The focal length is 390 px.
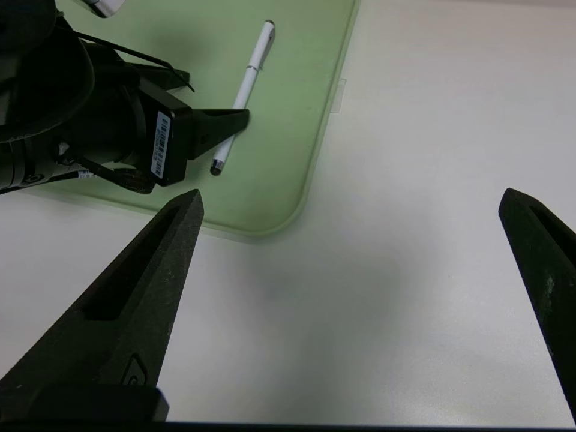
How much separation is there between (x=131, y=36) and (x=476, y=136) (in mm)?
308

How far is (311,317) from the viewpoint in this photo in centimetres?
25.3

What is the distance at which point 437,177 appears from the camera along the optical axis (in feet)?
0.860

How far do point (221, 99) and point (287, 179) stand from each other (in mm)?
92

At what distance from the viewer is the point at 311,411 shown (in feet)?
0.773

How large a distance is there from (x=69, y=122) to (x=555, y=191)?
0.290m

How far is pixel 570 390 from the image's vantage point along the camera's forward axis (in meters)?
0.074

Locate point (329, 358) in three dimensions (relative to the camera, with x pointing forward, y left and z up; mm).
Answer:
(243, -26, -90)

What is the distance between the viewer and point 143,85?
230 mm

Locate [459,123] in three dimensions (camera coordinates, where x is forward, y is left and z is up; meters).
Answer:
(0.270, -0.123, 0.066)

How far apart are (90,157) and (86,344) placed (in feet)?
0.590

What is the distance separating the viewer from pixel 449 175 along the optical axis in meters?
0.261

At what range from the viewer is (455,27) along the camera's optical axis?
295mm

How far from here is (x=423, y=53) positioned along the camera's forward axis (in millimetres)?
294

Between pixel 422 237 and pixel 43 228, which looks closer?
pixel 422 237

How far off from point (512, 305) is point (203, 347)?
0.200 metres

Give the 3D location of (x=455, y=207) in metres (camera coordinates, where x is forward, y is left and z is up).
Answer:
(0.253, -0.112, 0.005)

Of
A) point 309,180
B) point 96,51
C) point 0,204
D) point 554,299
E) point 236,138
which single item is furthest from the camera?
point 0,204

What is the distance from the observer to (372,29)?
31.1cm

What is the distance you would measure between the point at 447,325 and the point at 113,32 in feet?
1.225

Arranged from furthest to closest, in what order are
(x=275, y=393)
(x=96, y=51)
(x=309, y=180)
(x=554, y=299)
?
(x=309, y=180), (x=275, y=393), (x=96, y=51), (x=554, y=299)

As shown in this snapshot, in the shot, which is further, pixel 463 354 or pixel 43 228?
pixel 43 228

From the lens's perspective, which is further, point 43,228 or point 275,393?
point 43,228
